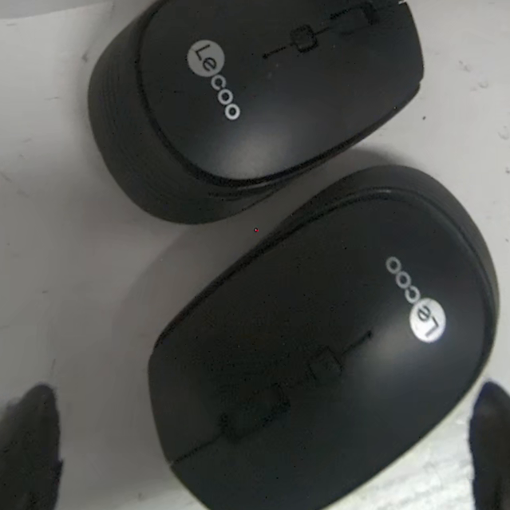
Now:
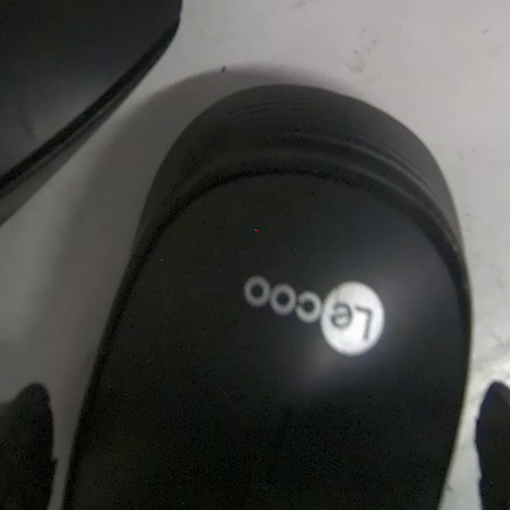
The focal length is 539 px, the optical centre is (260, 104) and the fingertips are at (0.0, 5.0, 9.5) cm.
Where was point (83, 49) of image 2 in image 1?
[378, 88]
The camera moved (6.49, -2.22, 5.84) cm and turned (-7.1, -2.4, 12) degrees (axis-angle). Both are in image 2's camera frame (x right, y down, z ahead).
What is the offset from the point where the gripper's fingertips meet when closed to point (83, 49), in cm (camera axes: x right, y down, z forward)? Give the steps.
In image 1: (378, 88)
Lens distortion: small
Corrected for the turn = (378, 88) rotated by (7.1, 2.4, -12) degrees = (390, -7)
Shift in x = 390 − 83 = 307 px
Pixels from centre = 390 − 260 = 130 px
Depth = (focal length × move right − pixels from centre × move ahead) ÷ shift = (539 × 6.49 − 130 × 5.84) ÷ 307 = (3498.11 − 759.2) ÷ 307 = 2738.91 ÷ 307 = 8.9 cm
Right of the camera = (x − centre x) × depth ÷ focal length = (83 − 260) × 8.9 ÷ 539 = -2.9 cm
Down from the camera = (y − centre y) × depth ÷ focal length = (49 − 104) × 8.9 ÷ 539 = -0.9 cm
Offset = (right, down, depth) − fingertips = (-2.9, -0.9, 8.9) − (0.0, 5.0, 9.5) = (-2.9, -5.9, -0.6) cm
Would the fingertips close on that exact spot? no
